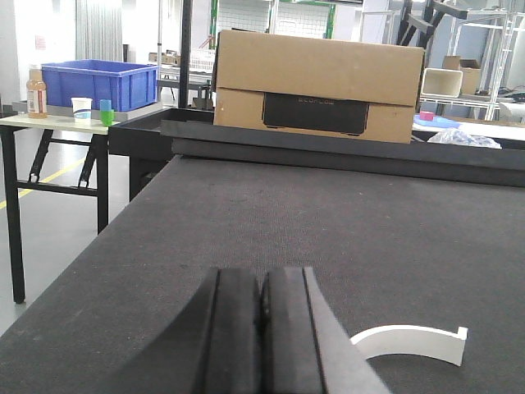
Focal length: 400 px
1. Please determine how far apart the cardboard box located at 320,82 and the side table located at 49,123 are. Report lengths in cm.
roughly 92.4 cm
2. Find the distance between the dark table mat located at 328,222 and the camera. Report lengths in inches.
It's roughly 25.0 in from the lens.
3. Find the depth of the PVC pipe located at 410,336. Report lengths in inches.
That's 14.0 in.
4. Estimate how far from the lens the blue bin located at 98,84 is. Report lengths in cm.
It's about 141.6 cm away.
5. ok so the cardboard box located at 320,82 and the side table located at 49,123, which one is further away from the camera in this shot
I think the side table.
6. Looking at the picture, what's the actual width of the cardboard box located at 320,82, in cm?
I'd estimate 21.2 cm.
